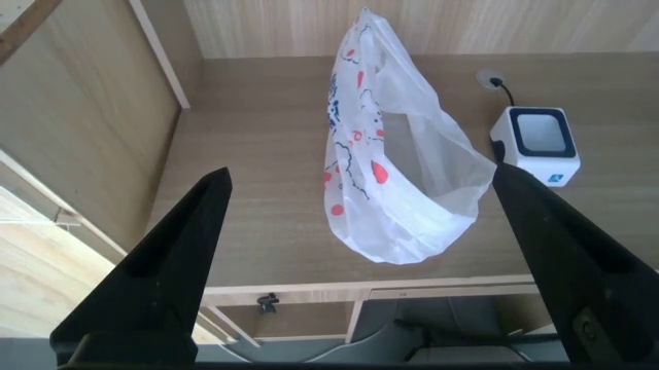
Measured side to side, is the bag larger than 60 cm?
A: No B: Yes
A
